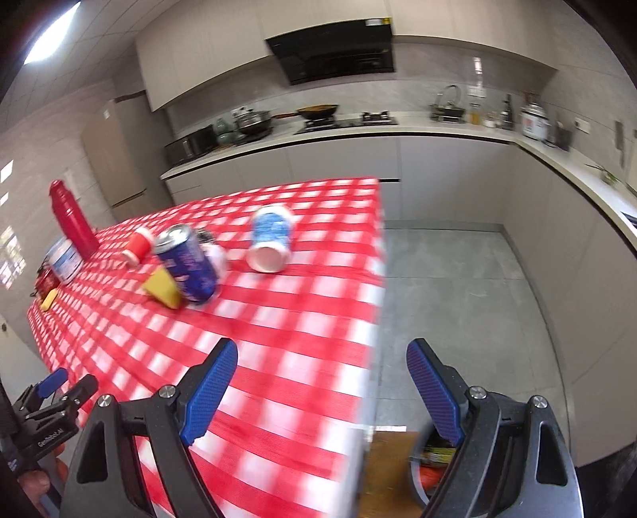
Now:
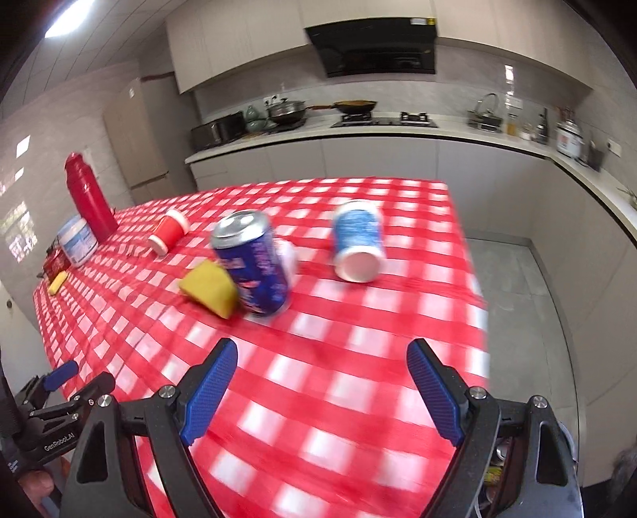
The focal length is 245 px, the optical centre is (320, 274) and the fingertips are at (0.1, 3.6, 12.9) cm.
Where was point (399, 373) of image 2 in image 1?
[285, 340]
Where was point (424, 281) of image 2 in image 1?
[325, 266]
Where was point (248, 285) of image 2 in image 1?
[180, 279]
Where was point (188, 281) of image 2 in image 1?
[150, 283]
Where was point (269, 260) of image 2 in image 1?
[192, 259]
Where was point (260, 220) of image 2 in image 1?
[185, 229]
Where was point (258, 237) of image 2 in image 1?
[183, 242]
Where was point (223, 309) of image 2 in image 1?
[172, 301]
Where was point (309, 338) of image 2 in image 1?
[227, 317]
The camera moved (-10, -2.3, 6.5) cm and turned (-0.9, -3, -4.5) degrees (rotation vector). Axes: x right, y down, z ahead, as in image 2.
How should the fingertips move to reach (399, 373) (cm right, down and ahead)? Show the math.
Same point in image 1: (285, 340)
Lens distortion: too large to triangulate
Estimated depth ≈ 20.2 cm
Right of the camera ≈ 7.1 cm
Down from the camera ≈ 9.0 cm
Offset = (right, down, depth) - fingertips = (7.1, 9.0, 20.2) - (0.1, 3.6, 12.9) = (7.0, 5.4, 7.3) cm
Between the fingers? no
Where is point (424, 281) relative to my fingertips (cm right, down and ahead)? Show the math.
Same point in image 1: (325, 266)
Lens distortion: too large to triangulate
Estimated depth ≈ 27.9 cm
Right of the camera ≈ 12.6 cm
Down from the camera ≈ 0.8 cm
Offset = (right, down, depth) - fingertips = (12.6, 0.8, 27.9) - (0.1, 3.6, 12.9) = (12.5, -2.8, 15.0) cm
Between the fingers? no
